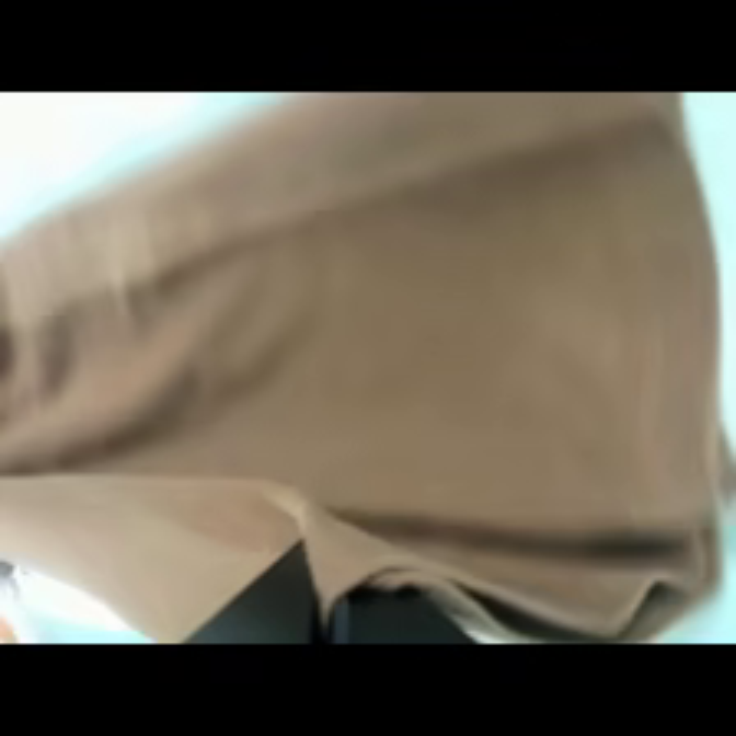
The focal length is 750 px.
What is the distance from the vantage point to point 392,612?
0.14 metres

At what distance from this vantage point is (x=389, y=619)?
141 mm

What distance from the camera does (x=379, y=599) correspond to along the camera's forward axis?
5.87 inches
